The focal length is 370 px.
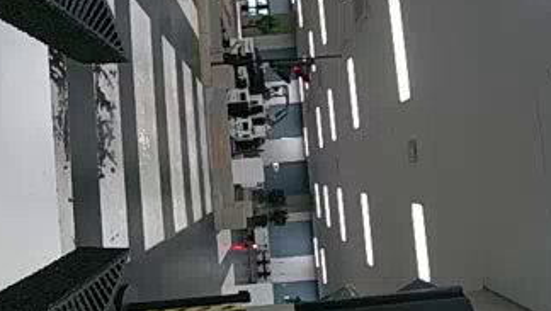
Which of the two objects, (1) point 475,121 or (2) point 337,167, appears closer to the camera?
(1) point 475,121

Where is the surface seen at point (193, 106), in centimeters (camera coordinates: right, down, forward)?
(-124.6, -74.2, 550.6)

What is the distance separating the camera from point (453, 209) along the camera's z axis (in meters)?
3.384

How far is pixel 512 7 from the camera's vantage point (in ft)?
7.829

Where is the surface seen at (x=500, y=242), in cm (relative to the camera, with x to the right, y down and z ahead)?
(161.5, 62.4, 271.4)

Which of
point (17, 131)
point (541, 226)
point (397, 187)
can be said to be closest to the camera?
point (17, 131)

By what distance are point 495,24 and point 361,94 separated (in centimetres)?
368.8

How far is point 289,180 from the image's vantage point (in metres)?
13.642

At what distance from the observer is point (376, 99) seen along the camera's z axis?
17.753 feet

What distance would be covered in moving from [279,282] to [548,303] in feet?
40.950

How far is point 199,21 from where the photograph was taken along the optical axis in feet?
21.832

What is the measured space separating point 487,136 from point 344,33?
4779mm

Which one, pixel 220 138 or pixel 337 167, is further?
pixel 337 167

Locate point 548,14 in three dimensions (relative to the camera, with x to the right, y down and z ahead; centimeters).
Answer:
(151.2, -78.5, 209.8)

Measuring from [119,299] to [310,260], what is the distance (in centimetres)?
1199.9

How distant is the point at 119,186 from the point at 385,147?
146.51 inches

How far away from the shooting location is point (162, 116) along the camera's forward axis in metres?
3.893

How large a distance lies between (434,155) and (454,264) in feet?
3.381

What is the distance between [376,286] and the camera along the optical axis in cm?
624.0

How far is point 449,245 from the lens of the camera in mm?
3514

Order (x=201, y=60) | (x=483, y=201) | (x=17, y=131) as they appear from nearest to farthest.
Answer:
1. (x=17, y=131)
2. (x=483, y=201)
3. (x=201, y=60)

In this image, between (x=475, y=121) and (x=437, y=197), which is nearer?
(x=475, y=121)

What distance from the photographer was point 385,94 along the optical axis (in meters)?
4.989
